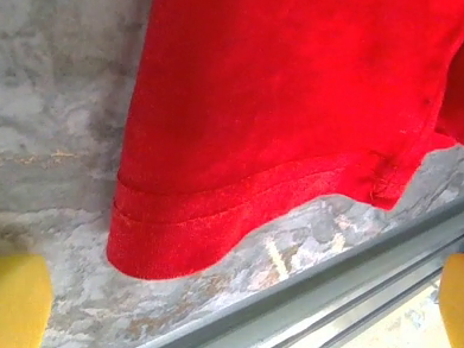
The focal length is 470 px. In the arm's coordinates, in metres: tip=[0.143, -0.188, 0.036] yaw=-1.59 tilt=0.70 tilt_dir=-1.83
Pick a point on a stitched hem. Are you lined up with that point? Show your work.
Stitched hem: at (243, 206)
Going straight down, the gripper lands at: (199, 232)
Error right in the image ≈ 0.013 m
Error up in the image ≈ -0.003 m
Image right, in the arm's axes = (cos(yaw), sin(yaw)) = (cos(-1.59), sin(-1.59)) = (-0.019, -1.000)
Image up, in the arm's axes = (-sin(yaw), cos(yaw)) = (1.000, -0.019)
Move = error right × image right + error up × image up = 0.013 × (-0.019, -1.000) + (-0.003) × (1.000, -0.019) = (-0.003, -0.013) m
Target = tip + move = (0.143, -0.188) + (-0.003, -0.013) = (0.140, -0.201) m
Length of the move = √((-0.003)² + (-0.013)²) = 0.013 m
Lined up (within 0.02 m)? 0.013 < 0.02, so yes
